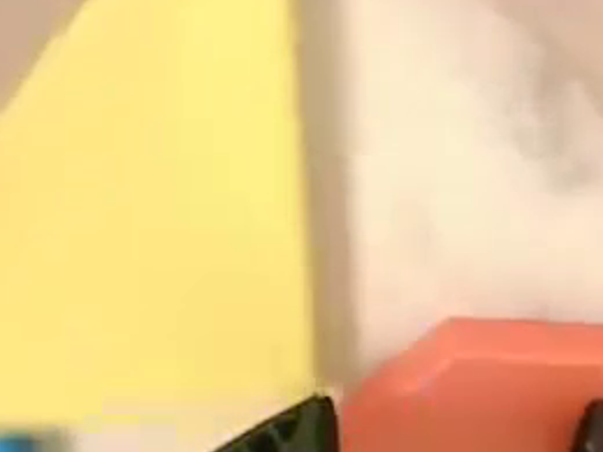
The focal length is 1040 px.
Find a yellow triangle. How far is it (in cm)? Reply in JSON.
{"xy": [98, 265], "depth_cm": 11.2}
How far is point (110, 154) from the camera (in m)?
0.11
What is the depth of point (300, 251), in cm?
11.2
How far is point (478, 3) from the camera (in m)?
0.11
